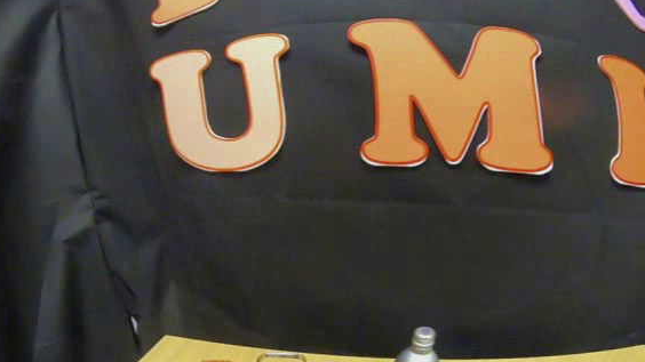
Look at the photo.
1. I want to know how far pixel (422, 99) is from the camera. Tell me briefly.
The camera is 66.1 cm from pixel (422, 99).
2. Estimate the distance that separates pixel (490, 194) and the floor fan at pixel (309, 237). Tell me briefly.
There isn't a floor fan in this view.
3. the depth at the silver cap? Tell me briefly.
It's about 41.0 cm away.
